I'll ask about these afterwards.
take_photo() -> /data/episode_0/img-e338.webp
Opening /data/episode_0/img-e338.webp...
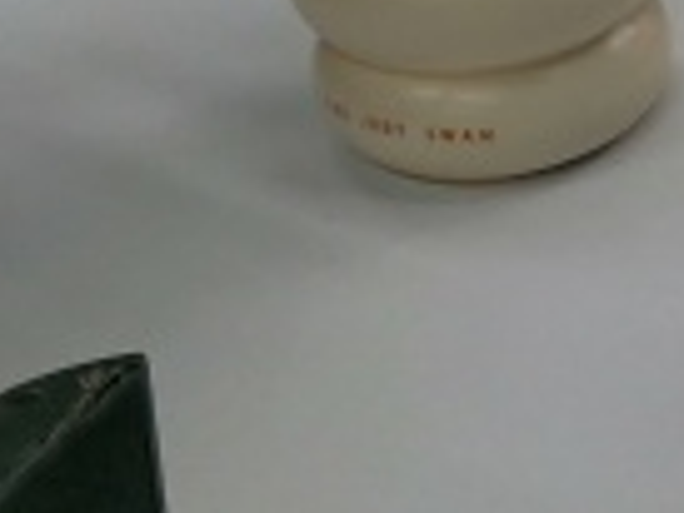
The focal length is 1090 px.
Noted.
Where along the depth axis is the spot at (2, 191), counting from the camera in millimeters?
350 mm.

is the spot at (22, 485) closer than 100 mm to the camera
Yes.

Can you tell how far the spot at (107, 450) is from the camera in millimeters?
88 mm.

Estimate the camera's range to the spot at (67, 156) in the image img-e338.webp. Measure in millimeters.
360 mm.

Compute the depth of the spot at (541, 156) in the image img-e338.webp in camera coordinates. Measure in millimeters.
284 mm.

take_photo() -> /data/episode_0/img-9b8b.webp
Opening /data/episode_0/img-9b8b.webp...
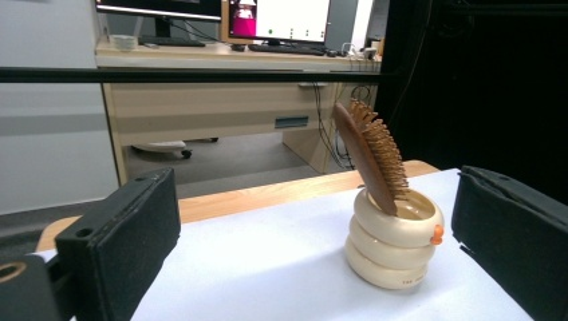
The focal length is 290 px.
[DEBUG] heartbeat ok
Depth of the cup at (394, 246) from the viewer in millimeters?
320 mm.

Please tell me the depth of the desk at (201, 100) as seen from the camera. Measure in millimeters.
1397 mm.

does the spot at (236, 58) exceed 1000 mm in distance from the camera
Yes.

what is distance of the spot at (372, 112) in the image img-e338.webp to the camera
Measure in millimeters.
293 mm.

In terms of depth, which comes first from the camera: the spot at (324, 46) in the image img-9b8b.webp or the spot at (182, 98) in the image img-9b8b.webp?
The spot at (182, 98) in the image img-9b8b.webp.

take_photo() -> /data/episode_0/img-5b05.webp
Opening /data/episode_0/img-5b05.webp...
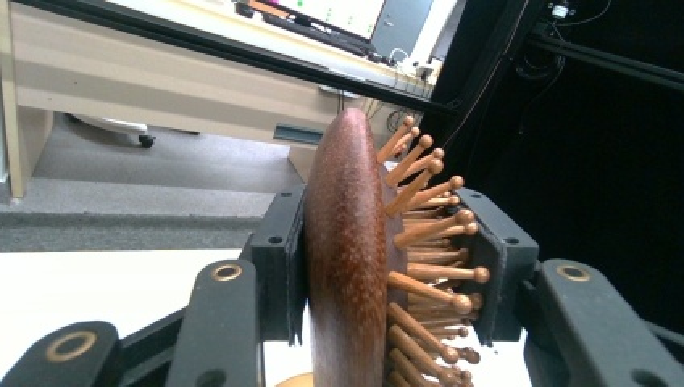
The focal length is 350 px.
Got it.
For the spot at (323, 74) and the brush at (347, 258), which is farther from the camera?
The spot at (323, 74).

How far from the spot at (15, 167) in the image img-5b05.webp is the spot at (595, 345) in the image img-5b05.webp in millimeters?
1472 mm.

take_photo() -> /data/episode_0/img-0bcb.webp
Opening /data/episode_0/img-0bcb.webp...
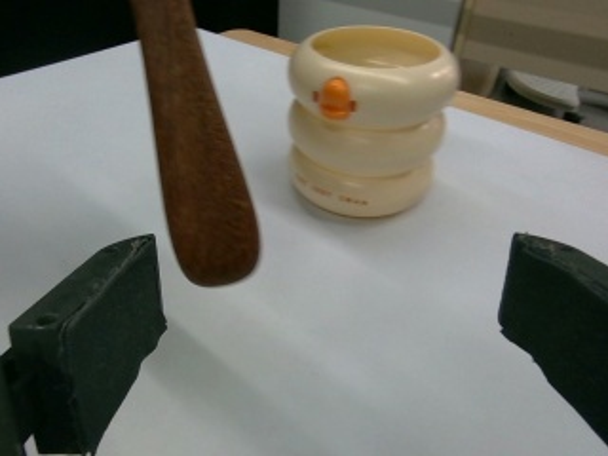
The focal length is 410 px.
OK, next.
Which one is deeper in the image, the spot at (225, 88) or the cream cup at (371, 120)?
The spot at (225, 88).

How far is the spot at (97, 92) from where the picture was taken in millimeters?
426 mm.

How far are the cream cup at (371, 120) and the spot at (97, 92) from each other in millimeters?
332 mm.

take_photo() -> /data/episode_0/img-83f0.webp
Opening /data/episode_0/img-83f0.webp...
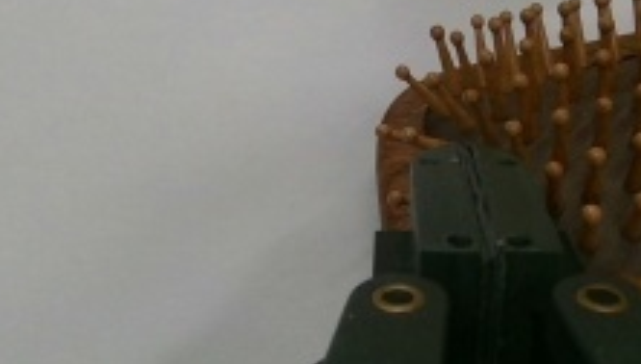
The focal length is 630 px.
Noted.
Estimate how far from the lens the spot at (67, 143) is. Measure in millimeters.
180 mm.

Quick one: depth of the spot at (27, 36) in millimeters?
212 mm.

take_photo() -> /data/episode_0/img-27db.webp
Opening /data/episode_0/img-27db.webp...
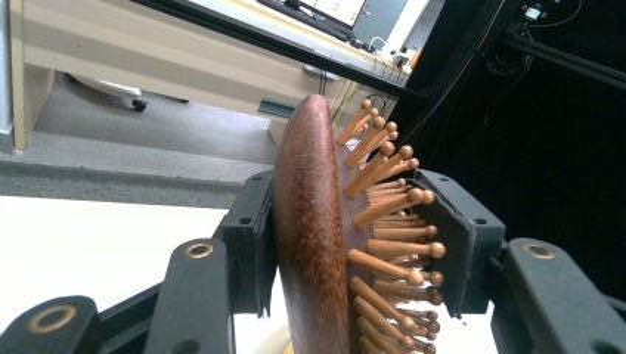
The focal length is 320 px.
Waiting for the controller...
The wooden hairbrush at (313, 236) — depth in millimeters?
72 mm.

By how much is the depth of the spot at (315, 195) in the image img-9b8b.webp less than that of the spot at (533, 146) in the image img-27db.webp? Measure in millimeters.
596 mm.

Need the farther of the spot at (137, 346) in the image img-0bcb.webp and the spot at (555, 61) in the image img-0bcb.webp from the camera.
The spot at (555, 61) in the image img-0bcb.webp.

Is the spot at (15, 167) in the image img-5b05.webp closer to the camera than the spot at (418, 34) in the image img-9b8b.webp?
Yes.

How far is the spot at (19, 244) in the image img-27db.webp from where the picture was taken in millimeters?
253 mm.

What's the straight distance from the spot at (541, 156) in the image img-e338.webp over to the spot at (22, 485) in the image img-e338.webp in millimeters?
223 mm.

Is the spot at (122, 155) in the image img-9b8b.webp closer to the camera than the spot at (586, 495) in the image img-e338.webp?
No.

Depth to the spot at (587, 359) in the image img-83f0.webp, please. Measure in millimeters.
60 mm.

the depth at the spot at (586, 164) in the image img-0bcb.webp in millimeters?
342 mm.

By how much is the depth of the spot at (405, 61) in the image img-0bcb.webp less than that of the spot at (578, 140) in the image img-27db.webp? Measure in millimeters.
760 mm.

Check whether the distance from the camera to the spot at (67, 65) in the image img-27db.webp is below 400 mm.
No.

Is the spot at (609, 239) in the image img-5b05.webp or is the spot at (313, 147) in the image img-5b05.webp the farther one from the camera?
The spot at (313, 147) in the image img-5b05.webp.

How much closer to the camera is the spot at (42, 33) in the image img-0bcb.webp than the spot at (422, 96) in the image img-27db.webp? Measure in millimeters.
507 mm.

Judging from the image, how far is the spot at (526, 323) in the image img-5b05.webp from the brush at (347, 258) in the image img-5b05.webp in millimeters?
43 mm.

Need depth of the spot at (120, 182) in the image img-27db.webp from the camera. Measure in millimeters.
1204 mm.

